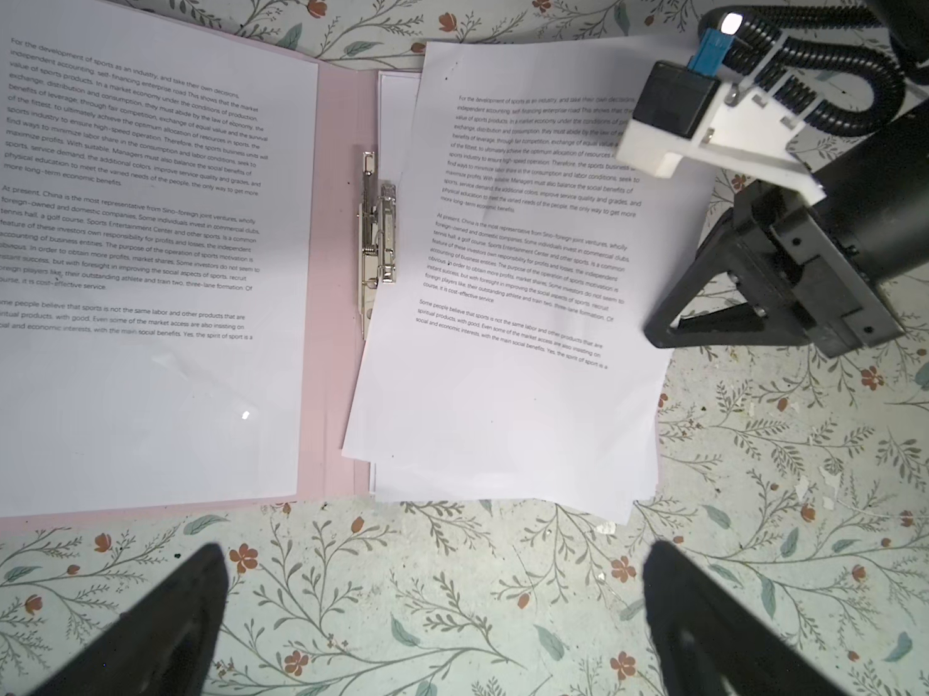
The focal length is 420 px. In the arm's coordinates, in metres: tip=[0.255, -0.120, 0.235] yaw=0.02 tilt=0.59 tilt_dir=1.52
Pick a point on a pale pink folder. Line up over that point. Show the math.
Pale pink folder: at (330, 475)
Going straight down, the gripper lands at: (414, 438)
Gap right in the image ~ -0.061 m
Gap up in the image ~ -0.025 m
Image right, in the arm's axes = (cos(yaw), sin(yaw)) = (cos(0.02), sin(0.02)) = (1.000, 0.020)
Image up, in the arm's axes = (-sin(yaw), cos(yaw)) = (-0.020, 1.000)
Move = gap right * image right + gap up * image up = -0.061 * (1.000, 0.020) + (-0.025) * (-0.020, 1.000) = (-0.060, -0.026) m
New position = tip + move = (0.255, -0.120) + (-0.060, -0.026) = (0.195, -0.146) m
Length of the move = sqrt((-0.060)**2 + (-0.026)**2) = 0.065 m
Lined up already (within 0.02 m)? 0.065 >= 0.02, so no
